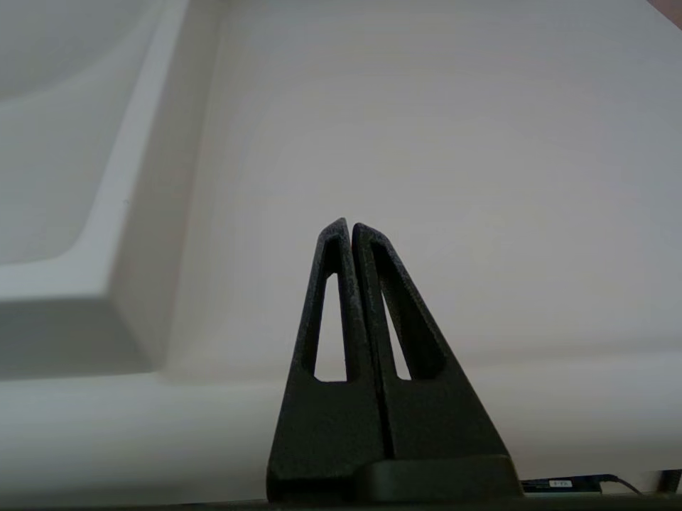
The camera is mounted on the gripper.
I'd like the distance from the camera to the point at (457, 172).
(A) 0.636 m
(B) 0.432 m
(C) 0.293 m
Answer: (C) 0.293 m
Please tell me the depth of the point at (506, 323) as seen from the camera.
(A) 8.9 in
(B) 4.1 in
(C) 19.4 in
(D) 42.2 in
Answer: (A) 8.9 in
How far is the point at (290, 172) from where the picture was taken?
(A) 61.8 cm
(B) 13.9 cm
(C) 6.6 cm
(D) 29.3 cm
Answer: (D) 29.3 cm
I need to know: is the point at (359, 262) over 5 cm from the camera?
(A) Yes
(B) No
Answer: (A) Yes
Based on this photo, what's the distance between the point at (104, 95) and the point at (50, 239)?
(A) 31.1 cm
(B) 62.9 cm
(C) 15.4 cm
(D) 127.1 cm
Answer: (C) 15.4 cm
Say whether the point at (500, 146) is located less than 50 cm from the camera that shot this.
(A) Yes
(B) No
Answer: (A) Yes
